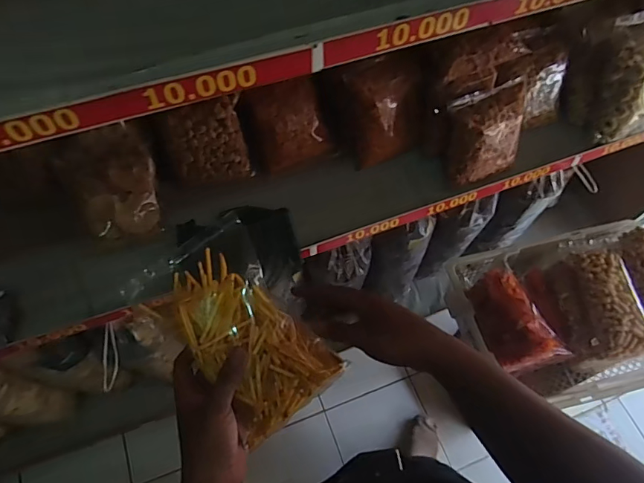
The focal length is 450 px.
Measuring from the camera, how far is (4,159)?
648 mm

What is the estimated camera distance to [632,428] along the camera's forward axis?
140.4 cm

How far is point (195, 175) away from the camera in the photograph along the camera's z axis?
0.702 m

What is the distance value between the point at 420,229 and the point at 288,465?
835 millimetres

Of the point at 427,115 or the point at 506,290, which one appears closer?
the point at 427,115

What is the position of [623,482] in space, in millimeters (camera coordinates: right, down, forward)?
(251, 201, 378)

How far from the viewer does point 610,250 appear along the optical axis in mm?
1001

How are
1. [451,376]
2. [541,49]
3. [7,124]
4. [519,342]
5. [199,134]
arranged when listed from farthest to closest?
[519,342]
[541,49]
[199,134]
[451,376]
[7,124]

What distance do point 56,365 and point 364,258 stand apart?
67.2 cm

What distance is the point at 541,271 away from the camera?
1044 millimetres

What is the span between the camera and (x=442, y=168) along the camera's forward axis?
72.3 cm

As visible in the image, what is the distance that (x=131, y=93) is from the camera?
0.348 meters

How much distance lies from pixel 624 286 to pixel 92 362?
1169mm

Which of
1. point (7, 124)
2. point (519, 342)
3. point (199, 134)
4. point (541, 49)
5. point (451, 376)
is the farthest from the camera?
point (519, 342)

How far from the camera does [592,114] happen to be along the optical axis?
766 millimetres

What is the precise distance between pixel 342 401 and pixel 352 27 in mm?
1233

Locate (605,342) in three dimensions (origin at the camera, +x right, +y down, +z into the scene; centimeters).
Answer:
(58.0, 20.6, 92.7)

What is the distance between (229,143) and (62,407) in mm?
882

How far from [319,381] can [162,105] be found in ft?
1.027

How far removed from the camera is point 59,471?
1351mm

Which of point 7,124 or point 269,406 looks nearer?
point 7,124

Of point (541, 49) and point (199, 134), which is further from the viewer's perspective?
point (541, 49)

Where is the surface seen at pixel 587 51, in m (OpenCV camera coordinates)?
(0.440, -0.315, 0.753)
